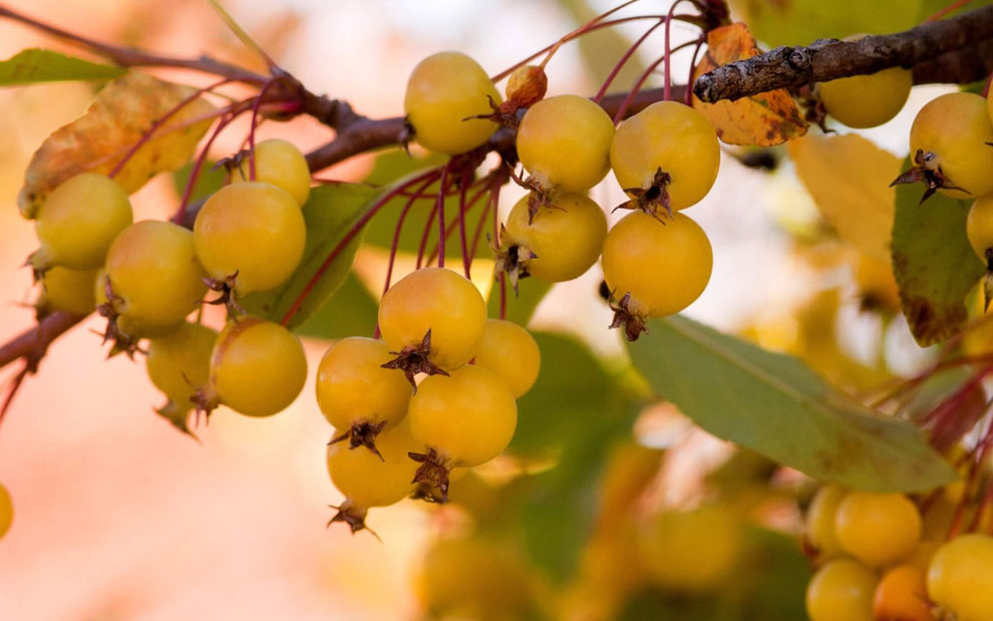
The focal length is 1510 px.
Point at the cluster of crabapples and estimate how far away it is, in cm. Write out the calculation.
Pixel: (571, 170)
Endpoints: (417, 67), (709, 272)
Size in pixels = sqrt((709 - 417)**2 + (272 - 67)**2) = 357 px
Actual size ~ 3.5 cm
Distance from the camera = focal length * actual size / size in pixels = 1510 * 3.5 / 357 = 14.8 cm
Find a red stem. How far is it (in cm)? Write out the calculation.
Pixel: (346, 241)
Endpoints: (280, 321), (432, 169)
Size in pixels = sqrt((432 - 280)**2 + (321 - 169)**2) = 215 px
Actual size ~ 2.5 cm
Distance from the camera = focal length * actual size / size in pixels = 1510 * 2.5 / 215 = 17.6 cm
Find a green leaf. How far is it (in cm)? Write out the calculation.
Pixel: (781, 409)
Endpoints: (631, 343), (947, 482)
Size in pixels = sqrt((947 - 631)**2 + (482 - 343)**2) = 345 px
Actual size ~ 4.3 cm
Distance from the camera = focal length * actual size / size in pixels = 1510 * 4.3 / 345 = 18.8 cm
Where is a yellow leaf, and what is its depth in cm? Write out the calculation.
Pixel: (119, 137)
Endpoints: (17, 198), (204, 99)
Size in pixels = sqrt((204 - 17)**2 + (198 - 99)**2) = 212 px
Actual size ~ 2.5 cm
Distance from the camera = focal length * actual size / size in pixels = 1510 * 2.5 / 212 = 17.8 cm
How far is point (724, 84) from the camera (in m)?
0.144
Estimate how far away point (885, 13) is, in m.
0.225
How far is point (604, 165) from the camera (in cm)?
15.2
